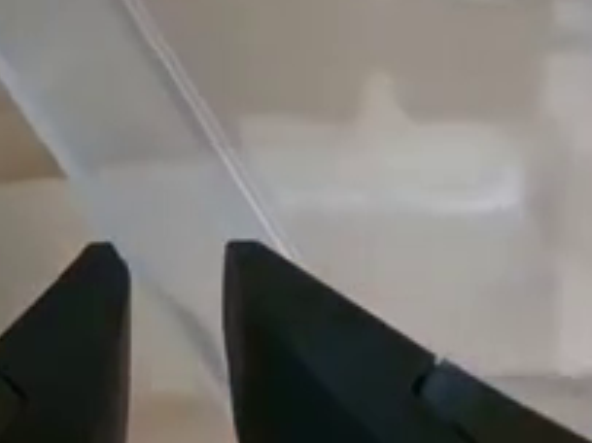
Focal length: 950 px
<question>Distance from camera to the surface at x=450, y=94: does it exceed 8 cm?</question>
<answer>yep</answer>
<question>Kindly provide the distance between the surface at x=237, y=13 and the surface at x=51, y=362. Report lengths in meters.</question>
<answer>0.078 m</answer>
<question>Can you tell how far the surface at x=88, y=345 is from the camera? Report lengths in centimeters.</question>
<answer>7.6 cm</answer>
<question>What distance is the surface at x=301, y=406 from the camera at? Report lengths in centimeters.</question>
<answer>8.3 cm</answer>
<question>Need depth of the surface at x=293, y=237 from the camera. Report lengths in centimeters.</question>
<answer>15.4 cm</answer>
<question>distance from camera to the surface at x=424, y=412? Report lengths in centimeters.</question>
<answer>7.2 cm</answer>
